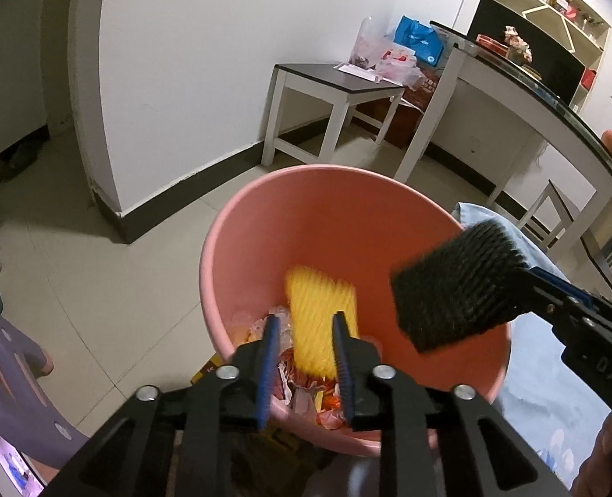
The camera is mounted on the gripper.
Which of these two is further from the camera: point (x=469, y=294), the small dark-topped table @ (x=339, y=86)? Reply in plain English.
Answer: Seen from the camera, of point (x=469, y=294) and the small dark-topped table @ (x=339, y=86) the further one is the small dark-topped table @ (x=339, y=86).
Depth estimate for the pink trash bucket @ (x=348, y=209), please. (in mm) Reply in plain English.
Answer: The depth of the pink trash bucket @ (x=348, y=209) is 254 mm.
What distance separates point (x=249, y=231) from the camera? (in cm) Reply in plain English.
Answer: The camera sees point (x=249, y=231) at a depth of 19.9 cm.
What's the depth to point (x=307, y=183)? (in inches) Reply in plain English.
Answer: The estimated depth of point (x=307, y=183) from the camera is 9.0 in.
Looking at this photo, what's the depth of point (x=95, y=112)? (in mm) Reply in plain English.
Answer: Seen from the camera, point (x=95, y=112) lies at a depth of 422 mm.
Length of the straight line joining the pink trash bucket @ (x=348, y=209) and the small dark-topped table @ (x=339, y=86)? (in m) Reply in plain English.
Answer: In the real scene, the pink trash bucket @ (x=348, y=209) and the small dark-topped table @ (x=339, y=86) are separated by 0.718 m, point to point.
